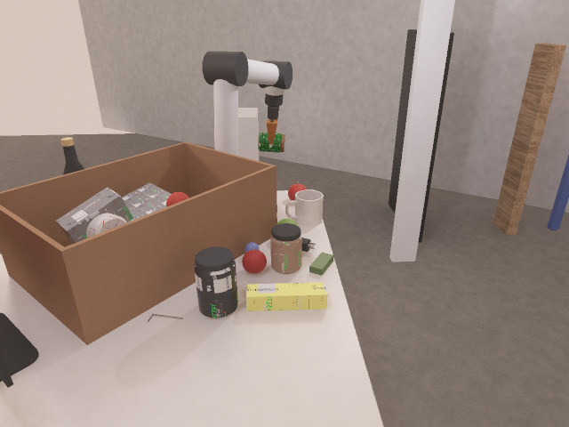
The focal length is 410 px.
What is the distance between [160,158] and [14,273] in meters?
0.516

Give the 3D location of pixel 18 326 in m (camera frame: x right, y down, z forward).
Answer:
(-0.572, 0.243, 0.888)

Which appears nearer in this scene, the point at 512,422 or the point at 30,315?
the point at 30,315

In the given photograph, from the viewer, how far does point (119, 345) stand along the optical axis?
32.89 inches

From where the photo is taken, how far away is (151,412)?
27.31 inches

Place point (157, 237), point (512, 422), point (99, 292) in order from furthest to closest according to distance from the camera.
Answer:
1. point (512, 422)
2. point (157, 237)
3. point (99, 292)

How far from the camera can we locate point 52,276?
825 millimetres

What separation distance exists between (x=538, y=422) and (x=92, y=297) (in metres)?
1.686

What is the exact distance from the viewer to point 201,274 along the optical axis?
2.823ft

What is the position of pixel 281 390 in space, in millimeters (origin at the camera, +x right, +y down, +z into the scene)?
(-6, 313, 734)

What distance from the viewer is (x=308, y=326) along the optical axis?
0.885 meters

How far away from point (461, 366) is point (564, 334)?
61.8 cm

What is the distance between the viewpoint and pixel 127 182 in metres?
1.249

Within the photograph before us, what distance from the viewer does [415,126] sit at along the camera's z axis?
2.257 m

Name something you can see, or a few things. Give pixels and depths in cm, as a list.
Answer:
- box (286,296): 91.6 cm
- block (321,263): 107.2 cm
- jar (286,248): 102.5 cm
- mug (307,209): 127.9 cm

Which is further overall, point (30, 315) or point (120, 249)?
point (30, 315)

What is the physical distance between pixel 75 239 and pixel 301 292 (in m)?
0.528

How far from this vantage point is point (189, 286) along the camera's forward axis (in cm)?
101.9
